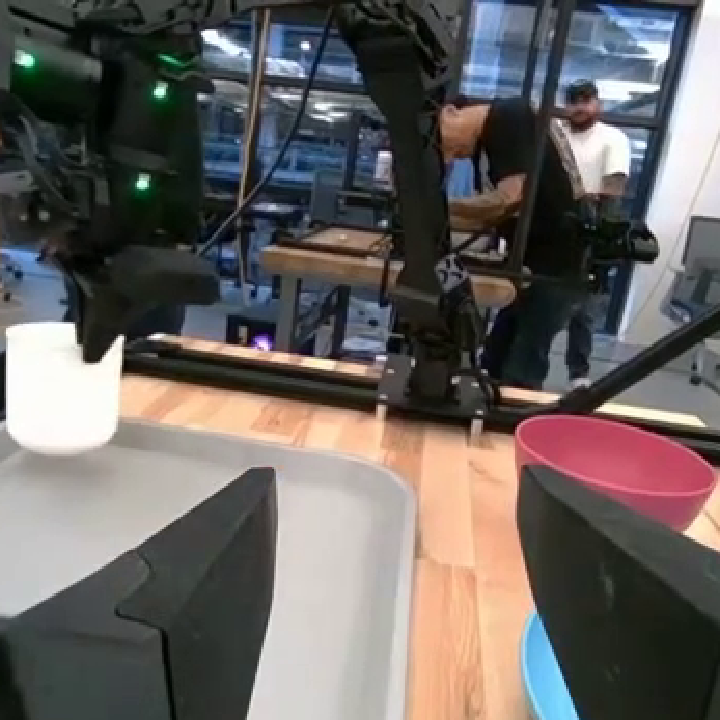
Q1. Someone wants to drag the bowl near (617, 457) to the small white cup near (63, 391). Do they drag it right or left in the picture?
A1. Left

Q2. Is the small white cup near (63, 391) wider than a width of 0.2 m?
A2. No

